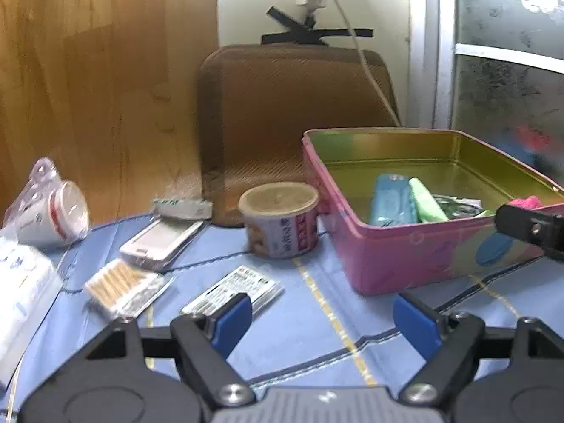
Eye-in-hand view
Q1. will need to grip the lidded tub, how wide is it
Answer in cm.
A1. 7.8 centimeters

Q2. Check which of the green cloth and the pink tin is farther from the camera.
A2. the green cloth

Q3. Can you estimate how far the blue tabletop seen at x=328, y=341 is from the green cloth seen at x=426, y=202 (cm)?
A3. 20.6 centimeters

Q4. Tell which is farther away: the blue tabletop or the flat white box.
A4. the flat white box

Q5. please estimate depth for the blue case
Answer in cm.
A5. 36.2 centimeters

